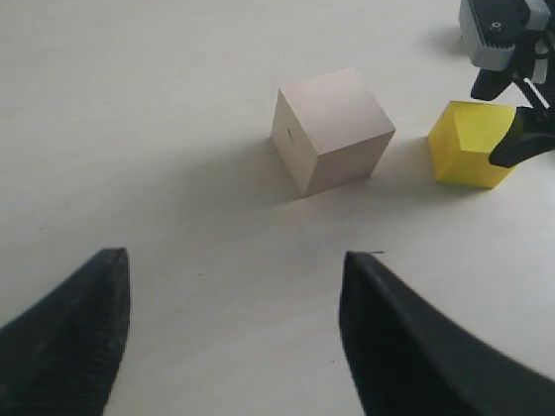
the small wooden cube located at (331, 134) measured width: 11.1 cm
dist the small wooden cube located at (331, 134) to the yellow cube located at (470, 129): 14.0 cm
the small wooden cube located at (331, 134) depth (from camera): 42.4 cm
